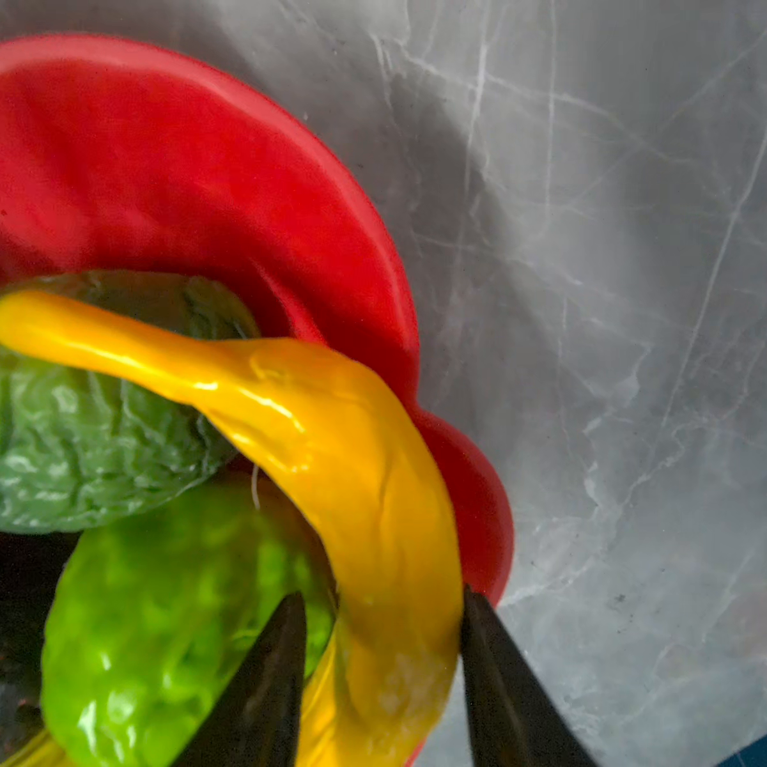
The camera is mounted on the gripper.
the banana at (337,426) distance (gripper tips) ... 0.05 meters
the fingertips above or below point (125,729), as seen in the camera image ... above
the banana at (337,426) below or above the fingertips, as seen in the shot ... above
